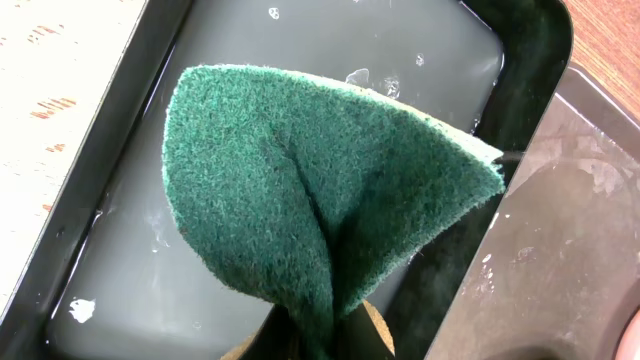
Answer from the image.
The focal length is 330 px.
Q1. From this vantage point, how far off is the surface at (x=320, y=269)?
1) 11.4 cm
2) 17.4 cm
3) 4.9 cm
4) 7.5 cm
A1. 4)

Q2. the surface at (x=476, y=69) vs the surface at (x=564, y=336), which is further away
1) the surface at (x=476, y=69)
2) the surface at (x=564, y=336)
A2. 2)

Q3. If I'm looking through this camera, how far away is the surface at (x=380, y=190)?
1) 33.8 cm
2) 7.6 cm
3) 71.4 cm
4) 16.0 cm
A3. 2)

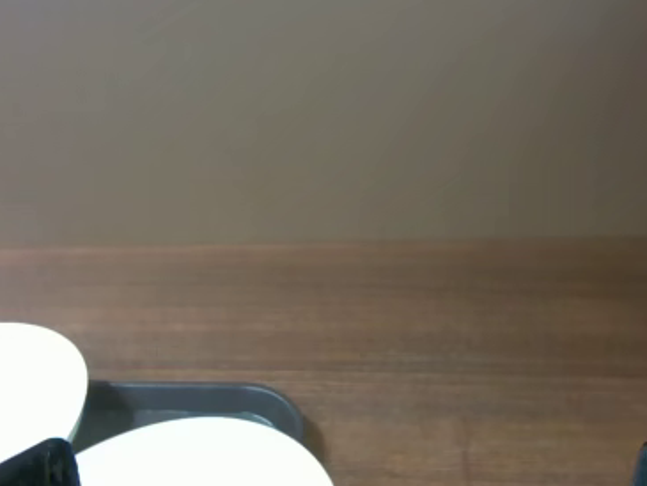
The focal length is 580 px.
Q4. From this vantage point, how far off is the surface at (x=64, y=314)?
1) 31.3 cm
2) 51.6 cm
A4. 2)

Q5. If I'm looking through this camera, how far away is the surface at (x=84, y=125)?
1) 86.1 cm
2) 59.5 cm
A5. 2)

